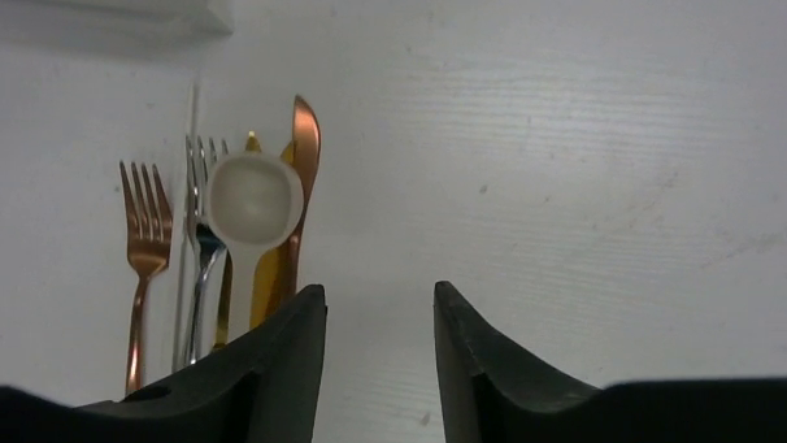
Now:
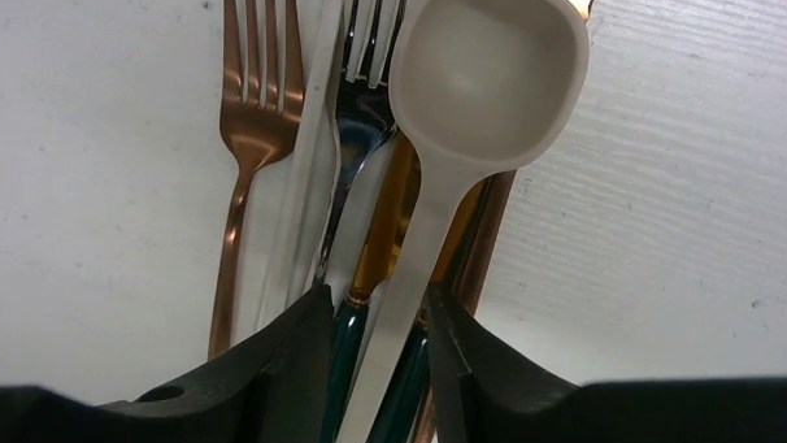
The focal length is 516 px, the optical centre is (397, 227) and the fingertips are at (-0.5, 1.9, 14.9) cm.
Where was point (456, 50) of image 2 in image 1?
[241, 193]
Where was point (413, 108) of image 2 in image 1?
[223, 223]
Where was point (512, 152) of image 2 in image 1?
[275, 238]
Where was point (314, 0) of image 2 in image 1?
[175, 178]
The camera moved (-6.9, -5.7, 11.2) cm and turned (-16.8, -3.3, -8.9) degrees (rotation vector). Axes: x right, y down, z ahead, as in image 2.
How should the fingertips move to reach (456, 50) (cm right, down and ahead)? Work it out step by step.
Same point in image 1: (241, 193)
Lens distortion: small
Corrected for the turn = (241, 193) rotated by (16.8, 3.3, 8.9) degrees = (283, 12)
Shift in x = 283 − 456 = -173 px
Pixels from centre = 283 − 397 = -114 px
Depth = (focal length × move right − pixels from centre × move ahead) / shift = (516 × (-6.9) − (-114) × 11.2) / (-173) = (-3560.4 − (-1276.8)) / (-173) = -2283.6 / (-173) = 13.2 cm
Right of the camera = (x − centre x) × depth / focal length = (456 − 397) × 13.2 / 516 = 1.5 cm
Down from the camera = (y − centre y) × depth / focal length = (50 − 227) × 13.2 / 516 = -4.5 cm
From the fingertips = (right, down, depth) − fingertips = (1.5, -4.5, 13.2) − (-0.5, 1.9, 14.9) = (2.0, -6.4, -1.7) cm
Between the fingers? no
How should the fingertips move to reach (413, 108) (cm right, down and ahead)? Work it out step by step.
Same point in image 1: (223, 223)
Lens distortion: small
Corrected for the turn = (223, 223) rotated by (16.8, 3.3, 8.9) degrees = (262, 43)
Shift in x = 262 − 413 = -151 px
Pixels from centre = 262 − 397 = -135 px
Depth = (focal length × move right − pixels from centre × move ahead) / shift = (516 × (-6.9) − (-135) × 11.2) / (-151) = (-3560.4 − (-1512)) / (-151) = -2048.4 / (-151) = 13.6 cm
Right of the camera = (x − centre x) × depth / focal length = (413 − 397) × 13.6 / 516 = 0.4 cm
Down from the camera = (y − centre y) × depth / focal length = (108 − 227) × 13.6 / 516 = -3.1 cm
From the fingertips = (right, down, depth) − fingertips = (0.4, -3.1, 13.6) − (-0.5, 1.9, 14.9) = (0.9, -5.0, -1.3) cm
Between the fingers? no
